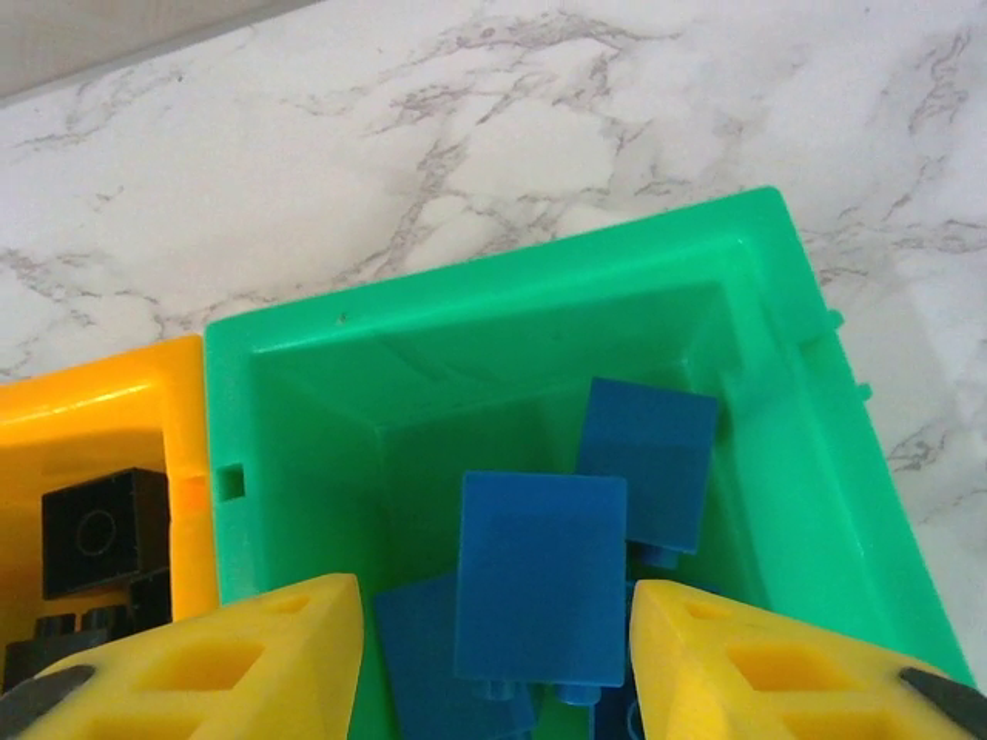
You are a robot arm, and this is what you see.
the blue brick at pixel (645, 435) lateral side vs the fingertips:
Right
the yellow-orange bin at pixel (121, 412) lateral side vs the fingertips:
Left
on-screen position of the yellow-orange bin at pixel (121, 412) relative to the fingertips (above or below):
Above
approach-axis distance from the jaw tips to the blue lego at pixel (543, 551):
2.2 centimetres
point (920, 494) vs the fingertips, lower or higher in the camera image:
Higher
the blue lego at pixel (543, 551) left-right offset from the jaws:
0.9 centimetres to the right
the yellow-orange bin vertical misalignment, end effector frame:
0.7 centimetres up
